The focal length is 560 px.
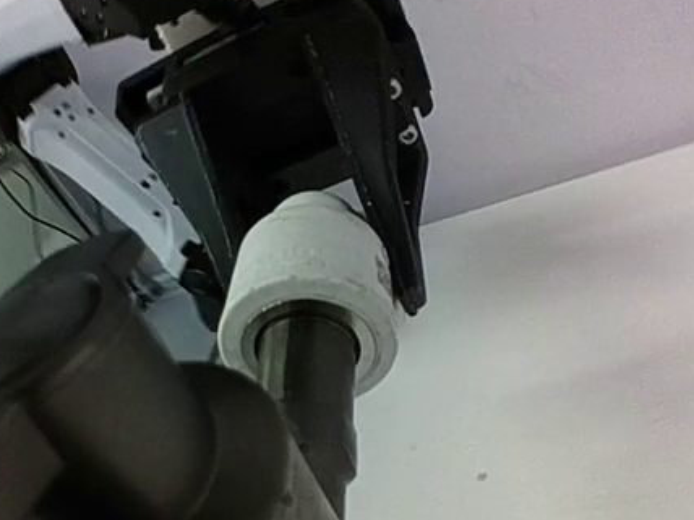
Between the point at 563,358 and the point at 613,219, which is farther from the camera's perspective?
the point at 613,219

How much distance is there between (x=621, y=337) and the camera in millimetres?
393

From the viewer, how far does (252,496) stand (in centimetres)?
5.1

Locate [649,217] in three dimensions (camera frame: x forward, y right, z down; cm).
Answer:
(47.1, 28.2, -4.1)

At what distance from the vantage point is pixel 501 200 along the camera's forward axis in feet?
2.000

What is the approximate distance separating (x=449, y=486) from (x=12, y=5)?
452mm

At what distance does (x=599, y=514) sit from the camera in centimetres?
30.0

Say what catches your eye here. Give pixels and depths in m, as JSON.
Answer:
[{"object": "white collar", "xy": [312, 295], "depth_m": 0.106}, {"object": "faucet", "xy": [141, 498], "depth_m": 0.044}]

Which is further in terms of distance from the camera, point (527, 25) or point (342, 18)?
point (527, 25)

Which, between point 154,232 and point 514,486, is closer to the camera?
point 514,486

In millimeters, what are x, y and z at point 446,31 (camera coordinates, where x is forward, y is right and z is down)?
(505, 100, -219)

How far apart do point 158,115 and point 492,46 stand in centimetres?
43.6

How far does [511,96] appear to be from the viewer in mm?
535

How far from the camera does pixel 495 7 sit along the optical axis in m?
0.484

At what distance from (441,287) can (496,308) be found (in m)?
0.069

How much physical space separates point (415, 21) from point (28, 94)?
1.176 feet

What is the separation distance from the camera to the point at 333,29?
0.493 feet

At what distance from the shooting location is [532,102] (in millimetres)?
536
